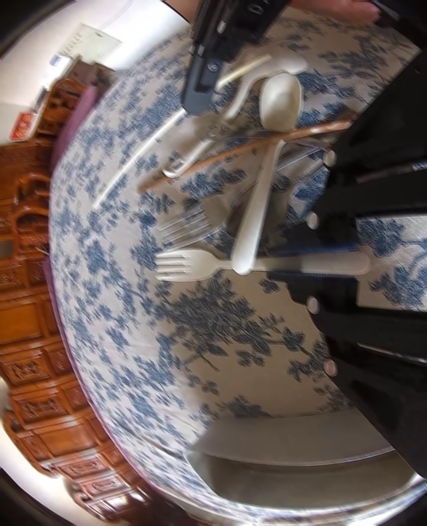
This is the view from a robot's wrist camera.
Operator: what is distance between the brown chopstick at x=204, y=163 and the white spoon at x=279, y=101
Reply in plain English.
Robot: Taking depth into account, the brown chopstick at x=204, y=163 and the white spoon at x=279, y=101 are 8.0 cm apart.
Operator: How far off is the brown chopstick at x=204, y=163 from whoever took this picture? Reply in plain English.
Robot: The depth of the brown chopstick at x=204, y=163 is 15.0 cm.
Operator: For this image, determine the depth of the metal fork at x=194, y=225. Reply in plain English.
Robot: The distance from the camera to the metal fork at x=194, y=225 is 16.0 cm.
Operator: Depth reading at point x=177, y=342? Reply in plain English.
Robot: The camera depth at point x=177, y=342 is 17.8 cm.
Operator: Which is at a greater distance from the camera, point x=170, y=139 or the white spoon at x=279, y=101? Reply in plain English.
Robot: Of point x=170, y=139 and the white spoon at x=279, y=101, the camera is farther from point x=170, y=139.
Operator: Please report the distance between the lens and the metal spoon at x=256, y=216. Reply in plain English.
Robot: Relative to the camera, the metal spoon at x=256, y=216 sits at a depth of 11.7 cm.
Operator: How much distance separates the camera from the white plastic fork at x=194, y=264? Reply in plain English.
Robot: In camera coordinates, the white plastic fork at x=194, y=264 has a depth of 16.0 cm.
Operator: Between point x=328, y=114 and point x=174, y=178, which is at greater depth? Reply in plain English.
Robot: Of the two, point x=328, y=114 and point x=174, y=178, the farther is point x=174, y=178.
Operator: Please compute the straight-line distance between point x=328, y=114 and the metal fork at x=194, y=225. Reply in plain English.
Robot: Point x=328, y=114 and the metal fork at x=194, y=225 sit about 13.9 cm from each other.
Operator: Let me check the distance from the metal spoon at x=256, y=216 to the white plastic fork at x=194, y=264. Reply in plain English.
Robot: A string stretched from the metal spoon at x=256, y=216 to the white plastic fork at x=194, y=264 would measure 6.8 cm.
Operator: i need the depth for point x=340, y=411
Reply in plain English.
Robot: The depth of point x=340, y=411 is 10.6 cm.
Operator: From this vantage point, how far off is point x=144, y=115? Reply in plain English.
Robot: The z-distance from the camera to point x=144, y=115 is 19.0 cm.
